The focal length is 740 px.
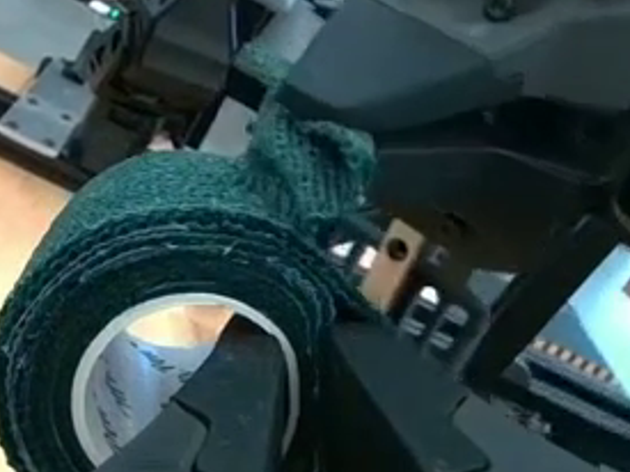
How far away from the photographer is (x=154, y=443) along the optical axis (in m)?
0.06

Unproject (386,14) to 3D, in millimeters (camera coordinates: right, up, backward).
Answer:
(13, 43, -146)

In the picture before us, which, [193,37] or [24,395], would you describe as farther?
[193,37]

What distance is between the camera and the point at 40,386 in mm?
99

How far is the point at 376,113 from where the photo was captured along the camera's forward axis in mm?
129

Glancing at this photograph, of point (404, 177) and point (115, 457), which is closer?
point (115, 457)

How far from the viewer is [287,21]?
110.9 cm

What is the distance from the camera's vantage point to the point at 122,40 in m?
0.51

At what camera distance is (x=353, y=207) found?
119mm

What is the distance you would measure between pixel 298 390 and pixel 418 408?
0.093 feet

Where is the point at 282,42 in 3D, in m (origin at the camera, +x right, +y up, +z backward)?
(-0.047, 0.272, -1.036)

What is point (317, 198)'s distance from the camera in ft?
0.37

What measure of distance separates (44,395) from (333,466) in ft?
0.14

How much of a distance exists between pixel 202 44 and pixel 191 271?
45.0 cm

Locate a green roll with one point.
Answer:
(163,360)

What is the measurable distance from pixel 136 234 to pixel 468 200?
0.09m

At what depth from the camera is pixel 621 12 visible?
145mm

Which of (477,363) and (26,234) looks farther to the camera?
(477,363)
